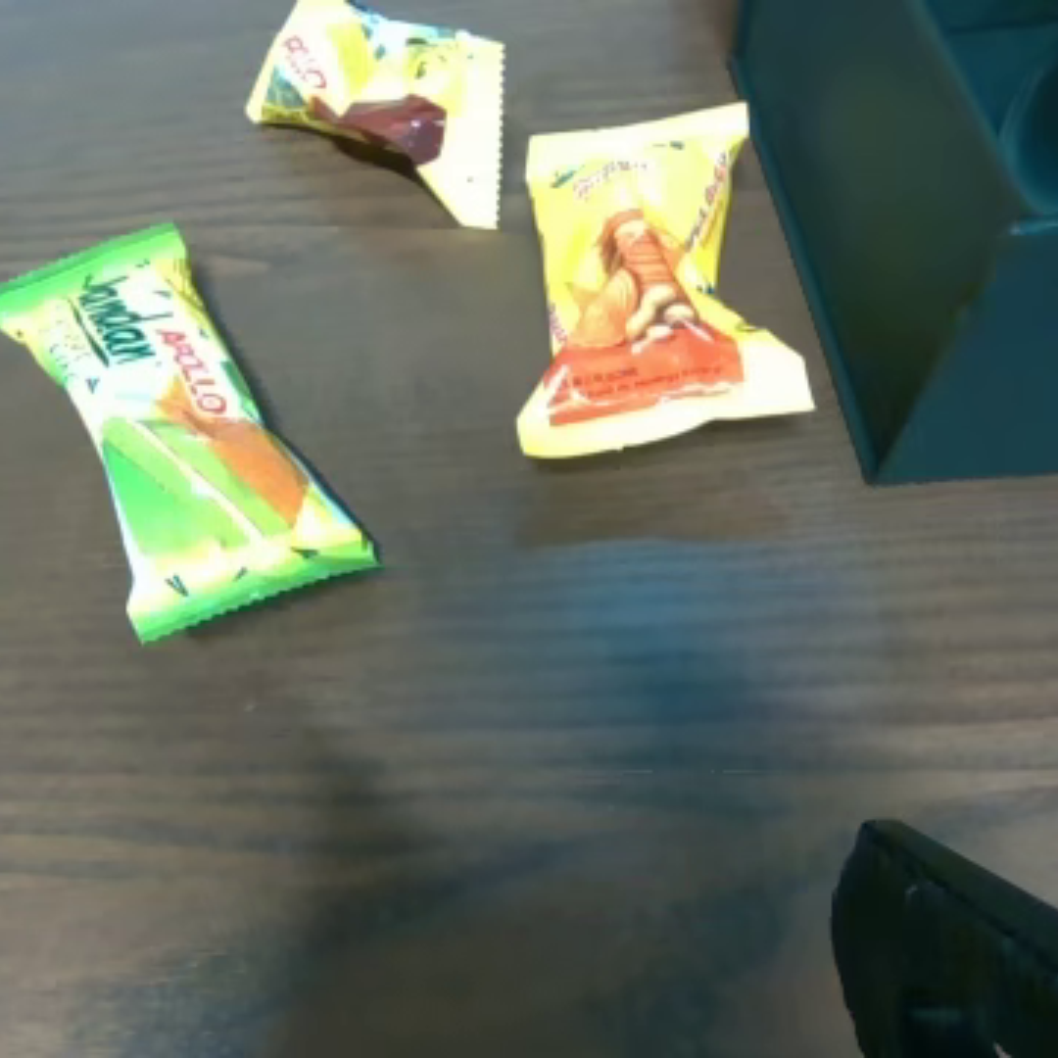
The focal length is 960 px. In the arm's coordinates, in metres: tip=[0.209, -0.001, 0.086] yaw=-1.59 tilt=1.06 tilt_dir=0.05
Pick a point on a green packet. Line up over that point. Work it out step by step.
Green packet: pixel (180, 436)
Spot straight below the gripper: (446, 1015)
Error right in the picture ≈ -0.057 m
Error up in the picture ≈ 0.118 m
Picture right, in the arm's axes = (cos(yaw), sin(yaw)) = (cos(-1.59), sin(-1.59)) = (-0.019, -1.000)
Picture up, in the arm's axes = (-sin(yaw), cos(yaw)) = (1.000, -0.019)
Move = error right · picture right + error up · picture up = -0.057 · (-0.019, -1.000) + 0.118 · (1.000, -0.019) = (0.119, 0.055) m
Goal = tip + move = (0.209, -0.001) + (0.119, 0.055) = (0.328, 0.054) m
Length of the move = √(0.119² + 0.055²) = 0.131 m
Lined up already (within 0.02 m)? 0.131 ≥ 0.02, so no
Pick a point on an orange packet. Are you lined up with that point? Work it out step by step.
Orange packet: pixel (648, 280)
Spot straight below the gripper: (446, 1015)
Error right in the picture ≈ 0.053 m
Error up in the picture ≈ 0.150 m
Picture right, in the arm's axes = (cos(yaw), sin(yaw)) = (cos(-1.59), sin(-1.59)) = (-0.019, -1.000)
Picture up, in the arm's axes = (-sin(yaw), cos(yaw)) = (1.000, -0.019)
Move = error right · picture right + error up · picture up = 0.053 · (-0.019, -1.000) + 0.150 · (1.000, -0.019) = (0.149, -0.056) m
Goal = tip + move = (0.209, -0.001) + (0.149, -0.056) = (0.358, -0.057) m
Length of the move = √(0.149² + (-0.056)²) = 0.159 m
Lined up (within 0.02 m)? 0.159 ≥ 0.02, so no
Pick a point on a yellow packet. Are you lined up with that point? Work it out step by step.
Yellow packet: pixel (383, 72)
Spot straight below the gripper: (446, 1015)
Error right in the picture ≈ -0.011 m
Error up in the picture ≈ 0.255 m
Picture right, in the arm's axes = (cos(yaw), sin(yaw)) = (cos(-1.59), sin(-1.59)) = (-0.019, -1.000)
Picture up, in the arm's axes = (-sin(yaw), cos(yaw)) = (1.000, -0.019)
Move = error right · picture right + error up · picture up = -0.011 · (-0.019, -1.000) + 0.255 · (1.000, -0.019) = (0.255, 0.006) m
Goal = tip + move = (0.209, -0.001) + (0.255, 0.006) = (0.464, 0.005) m
Length of the move = √(0.255² + 0.006²) = 0.255 m
Lined up (within 0.02 m)? 0.255 ≥ 0.02, so no
